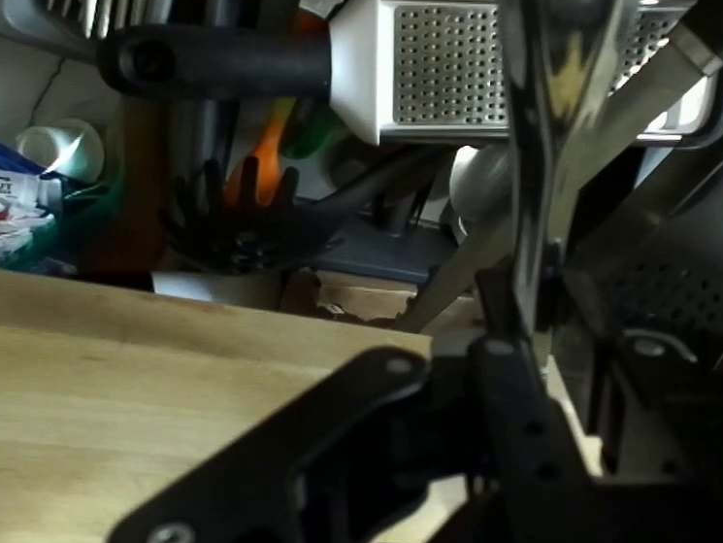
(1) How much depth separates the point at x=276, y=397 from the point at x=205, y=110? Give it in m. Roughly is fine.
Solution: 0.09
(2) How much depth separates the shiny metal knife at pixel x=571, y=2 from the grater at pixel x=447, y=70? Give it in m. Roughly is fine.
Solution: 0.19
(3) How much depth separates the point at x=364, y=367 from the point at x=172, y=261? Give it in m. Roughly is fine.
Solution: 0.25
